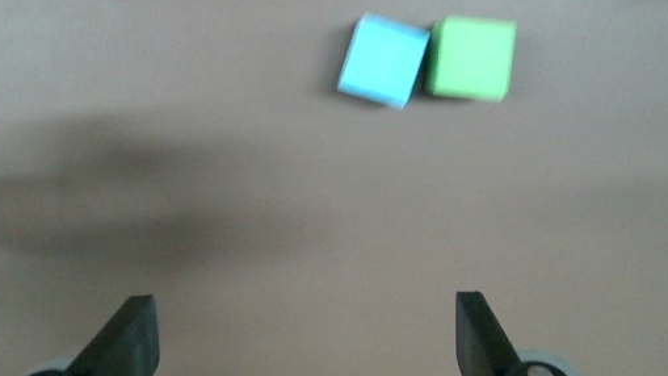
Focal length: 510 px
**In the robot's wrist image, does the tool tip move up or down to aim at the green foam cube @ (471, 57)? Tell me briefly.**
Up in the wrist-cam view.

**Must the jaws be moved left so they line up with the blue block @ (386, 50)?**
no

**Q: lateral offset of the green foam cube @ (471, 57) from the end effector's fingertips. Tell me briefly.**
12.1 centimetres to the right or so.

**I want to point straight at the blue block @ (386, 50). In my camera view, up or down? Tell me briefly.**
Up in the wrist-cam view.

